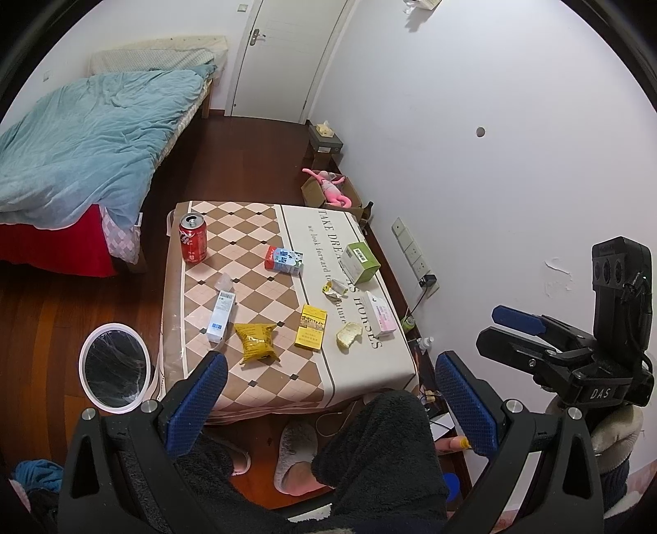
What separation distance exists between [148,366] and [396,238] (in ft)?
3.93

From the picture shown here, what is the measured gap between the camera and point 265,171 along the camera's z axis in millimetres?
1646

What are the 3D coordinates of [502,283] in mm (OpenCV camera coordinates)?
(605, 16, 739)

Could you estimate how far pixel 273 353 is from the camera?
45.0cm

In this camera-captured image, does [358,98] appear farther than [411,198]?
Yes

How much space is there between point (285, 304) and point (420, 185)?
89.7 cm

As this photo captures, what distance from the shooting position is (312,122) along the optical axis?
233.1cm

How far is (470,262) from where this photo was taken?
2.839ft

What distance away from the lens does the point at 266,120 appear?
229.9 cm

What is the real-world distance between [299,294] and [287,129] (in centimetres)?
233.9

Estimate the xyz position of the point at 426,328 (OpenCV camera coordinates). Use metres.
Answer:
(0.437, 0.228, 1.081)

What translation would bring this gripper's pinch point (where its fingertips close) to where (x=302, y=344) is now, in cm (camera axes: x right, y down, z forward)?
(-5.8, 10.1, 37.4)

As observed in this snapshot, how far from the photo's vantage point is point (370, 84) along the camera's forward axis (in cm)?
135.2

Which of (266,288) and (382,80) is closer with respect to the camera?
(266,288)

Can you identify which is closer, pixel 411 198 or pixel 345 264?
pixel 345 264

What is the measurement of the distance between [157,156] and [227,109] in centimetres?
201.3

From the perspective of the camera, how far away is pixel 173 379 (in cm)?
37.5

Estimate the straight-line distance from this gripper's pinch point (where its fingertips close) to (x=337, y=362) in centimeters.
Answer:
41.3

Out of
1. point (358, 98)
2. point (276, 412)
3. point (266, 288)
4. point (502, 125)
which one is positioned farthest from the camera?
point (358, 98)

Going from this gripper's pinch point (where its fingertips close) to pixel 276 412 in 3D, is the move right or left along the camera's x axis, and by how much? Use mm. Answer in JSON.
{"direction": "left", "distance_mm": 119}

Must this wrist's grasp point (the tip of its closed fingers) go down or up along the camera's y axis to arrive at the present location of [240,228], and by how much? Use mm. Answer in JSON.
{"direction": "up", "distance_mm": 172}

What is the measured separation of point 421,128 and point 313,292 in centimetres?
100.5

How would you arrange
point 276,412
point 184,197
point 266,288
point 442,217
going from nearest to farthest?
point 276,412 → point 266,288 → point 442,217 → point 184,197

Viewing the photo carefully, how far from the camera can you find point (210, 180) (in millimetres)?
1399

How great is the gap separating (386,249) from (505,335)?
1.26 meters

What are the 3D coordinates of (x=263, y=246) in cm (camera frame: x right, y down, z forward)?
(-17.8, -8.3, 63.9)

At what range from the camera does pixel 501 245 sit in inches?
29.09
